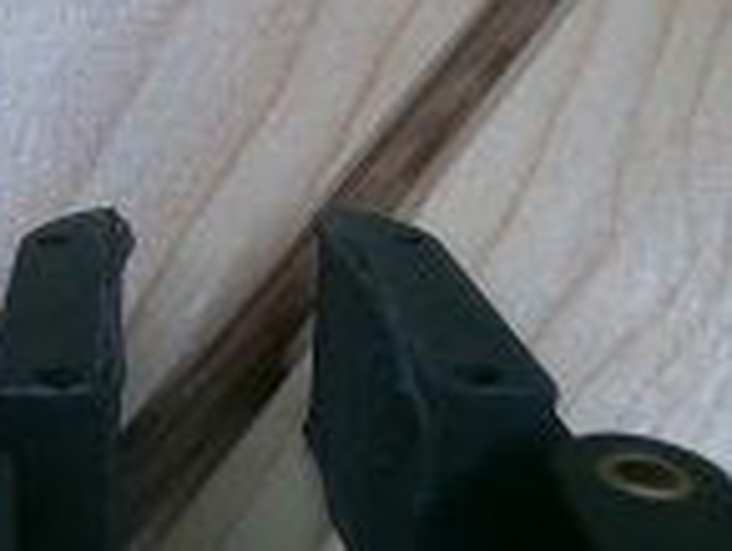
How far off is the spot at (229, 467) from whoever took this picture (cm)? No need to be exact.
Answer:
10
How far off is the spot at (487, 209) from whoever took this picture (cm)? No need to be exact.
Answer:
13
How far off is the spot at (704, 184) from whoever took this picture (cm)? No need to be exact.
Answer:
13
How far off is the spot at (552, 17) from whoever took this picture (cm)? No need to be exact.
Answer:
14
